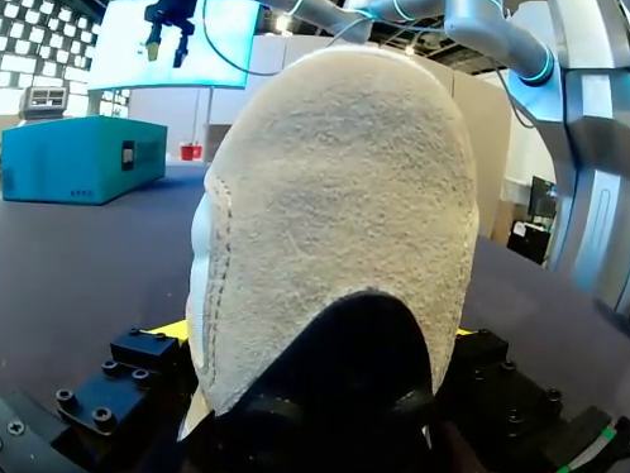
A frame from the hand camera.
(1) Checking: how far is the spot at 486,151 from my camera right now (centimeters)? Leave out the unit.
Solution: 225.5
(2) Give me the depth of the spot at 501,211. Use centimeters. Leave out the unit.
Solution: 243.6
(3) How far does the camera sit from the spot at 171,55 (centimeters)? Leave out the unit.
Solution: 110.5
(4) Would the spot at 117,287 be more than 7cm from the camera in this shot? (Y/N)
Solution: Y
